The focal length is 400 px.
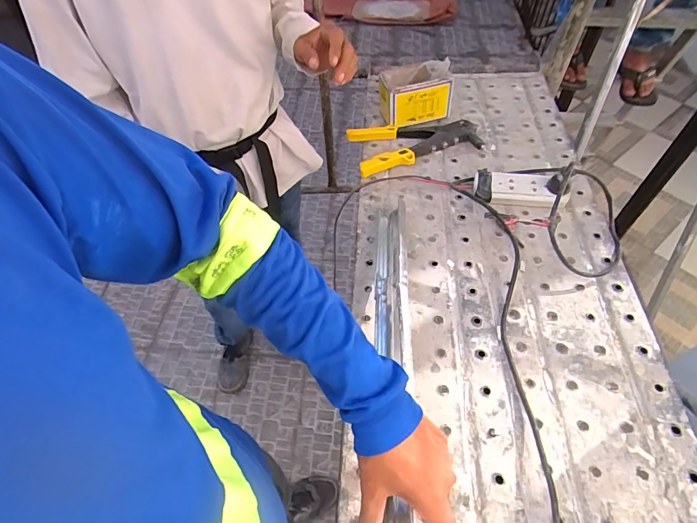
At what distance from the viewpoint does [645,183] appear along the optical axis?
150.4 cm

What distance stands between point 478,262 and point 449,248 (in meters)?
0.051

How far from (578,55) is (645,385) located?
1235 millimetres

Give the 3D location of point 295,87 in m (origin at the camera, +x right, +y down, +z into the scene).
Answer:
(-0.354, -1.154, 2.626)

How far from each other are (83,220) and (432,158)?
0.658 m

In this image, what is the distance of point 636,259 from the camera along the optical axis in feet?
5.803

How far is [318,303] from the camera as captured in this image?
13.67 inches

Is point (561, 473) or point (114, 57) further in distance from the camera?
point (114, 57)

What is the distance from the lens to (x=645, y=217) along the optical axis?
1.889 meters

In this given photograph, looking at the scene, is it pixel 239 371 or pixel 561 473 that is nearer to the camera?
pixel 561 473

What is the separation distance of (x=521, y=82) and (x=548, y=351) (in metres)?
0.678

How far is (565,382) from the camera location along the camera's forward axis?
0.507 meters

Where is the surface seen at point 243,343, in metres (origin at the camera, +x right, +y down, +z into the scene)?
(-0.377, 0.296, 1.428)

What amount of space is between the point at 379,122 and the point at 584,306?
21.39 inches

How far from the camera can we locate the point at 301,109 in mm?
2546

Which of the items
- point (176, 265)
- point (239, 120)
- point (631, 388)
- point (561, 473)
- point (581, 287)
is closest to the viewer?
point (176, 265)

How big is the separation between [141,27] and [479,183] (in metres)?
0.578

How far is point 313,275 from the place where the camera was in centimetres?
36.9

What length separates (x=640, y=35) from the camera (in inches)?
47.95

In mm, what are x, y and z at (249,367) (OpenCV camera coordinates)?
(-370, 397, 1479)

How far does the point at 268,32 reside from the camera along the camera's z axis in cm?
67.5

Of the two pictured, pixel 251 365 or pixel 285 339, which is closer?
pixel 285 339

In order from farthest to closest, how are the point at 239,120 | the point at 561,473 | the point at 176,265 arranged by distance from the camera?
the point at 239,120, the point at 561,473, the point at 176,265
